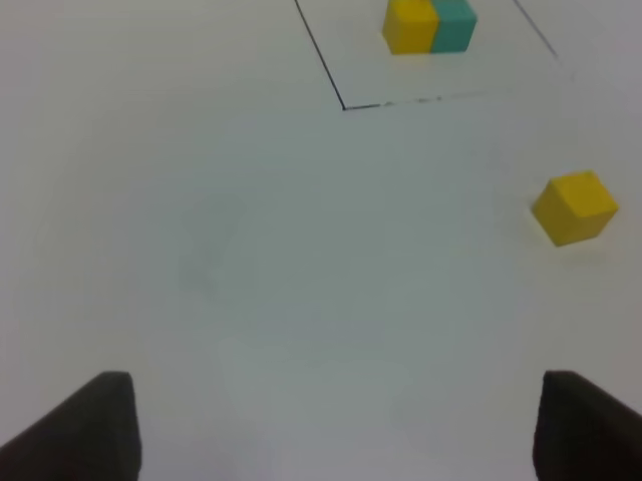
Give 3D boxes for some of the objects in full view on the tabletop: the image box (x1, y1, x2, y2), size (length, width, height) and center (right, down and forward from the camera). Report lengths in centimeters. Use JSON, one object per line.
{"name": "yellow cube", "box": [533, 171, 619, 246], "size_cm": [4.0, 3.7, 3.9], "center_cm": [18.8, -2.0, 45.8]}

